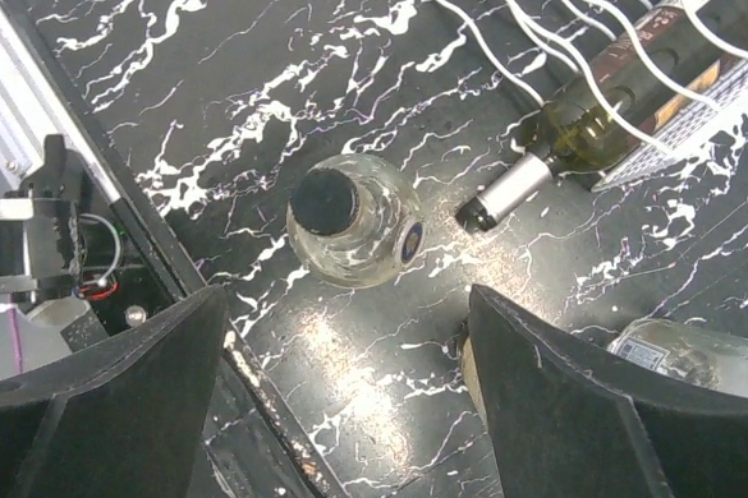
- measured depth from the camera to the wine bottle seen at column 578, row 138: 0.38 m.
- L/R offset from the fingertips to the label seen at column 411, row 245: 0.04 m right.
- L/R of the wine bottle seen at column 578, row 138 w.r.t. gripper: Right.
